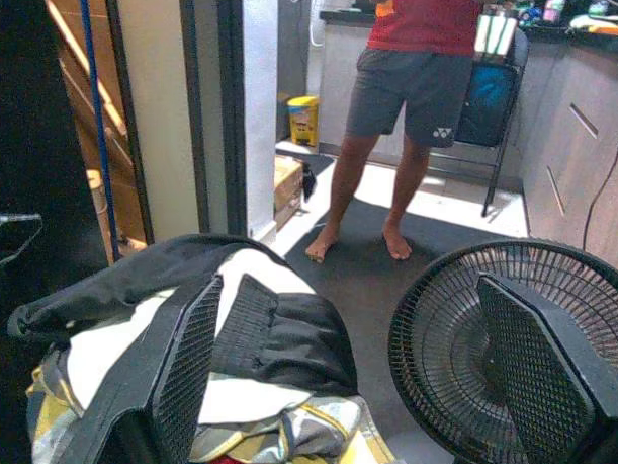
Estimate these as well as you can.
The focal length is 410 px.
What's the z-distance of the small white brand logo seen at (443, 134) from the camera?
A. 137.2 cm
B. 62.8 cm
A

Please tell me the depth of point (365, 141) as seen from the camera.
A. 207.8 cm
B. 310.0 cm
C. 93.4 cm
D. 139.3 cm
D

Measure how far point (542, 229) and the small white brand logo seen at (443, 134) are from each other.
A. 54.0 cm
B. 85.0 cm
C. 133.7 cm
A

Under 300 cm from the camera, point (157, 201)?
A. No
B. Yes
B

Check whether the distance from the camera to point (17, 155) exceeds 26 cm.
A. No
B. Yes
B

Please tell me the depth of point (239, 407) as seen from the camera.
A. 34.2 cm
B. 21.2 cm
A

